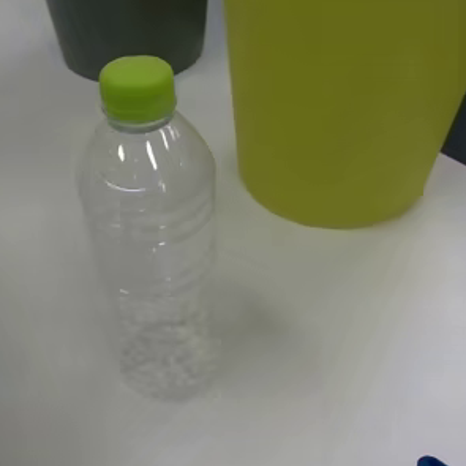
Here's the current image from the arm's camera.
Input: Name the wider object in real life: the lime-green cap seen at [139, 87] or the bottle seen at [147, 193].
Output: bottle
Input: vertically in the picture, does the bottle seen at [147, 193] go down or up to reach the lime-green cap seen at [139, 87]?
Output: up
